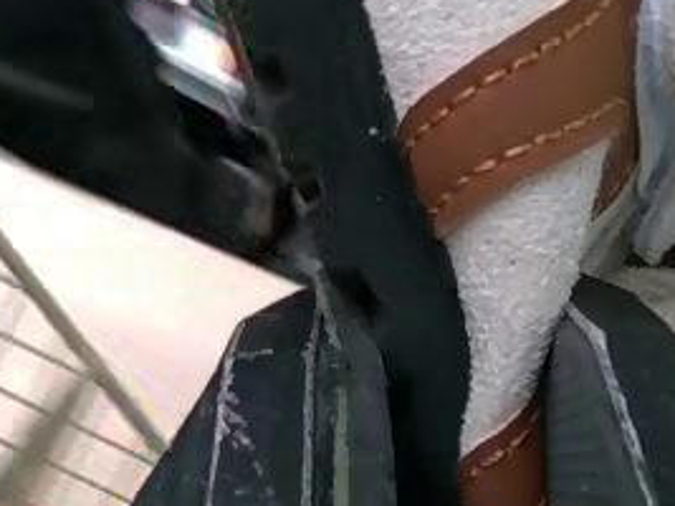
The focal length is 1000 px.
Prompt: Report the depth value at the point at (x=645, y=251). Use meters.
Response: 0.102 m

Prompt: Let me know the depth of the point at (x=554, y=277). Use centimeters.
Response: 8.1 cm

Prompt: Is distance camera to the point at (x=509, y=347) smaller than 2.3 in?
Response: no

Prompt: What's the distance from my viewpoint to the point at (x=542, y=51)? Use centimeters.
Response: 8.1 cm

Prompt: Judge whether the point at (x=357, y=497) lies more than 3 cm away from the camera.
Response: yes

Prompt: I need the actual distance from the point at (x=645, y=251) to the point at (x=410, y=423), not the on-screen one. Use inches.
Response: 1.4 in

